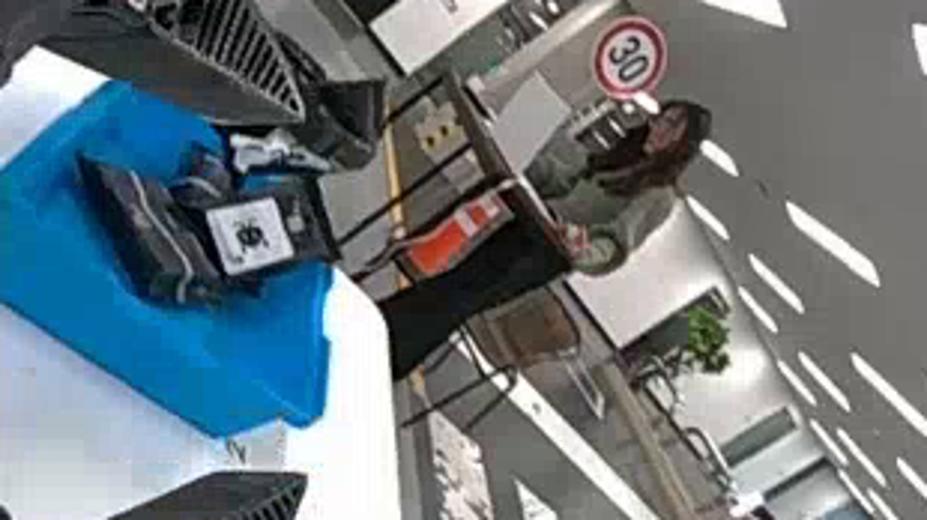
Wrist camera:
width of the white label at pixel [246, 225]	6.0 centimetres
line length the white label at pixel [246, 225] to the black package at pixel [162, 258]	9.2 centimetres
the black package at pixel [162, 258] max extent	11.8 centimetres
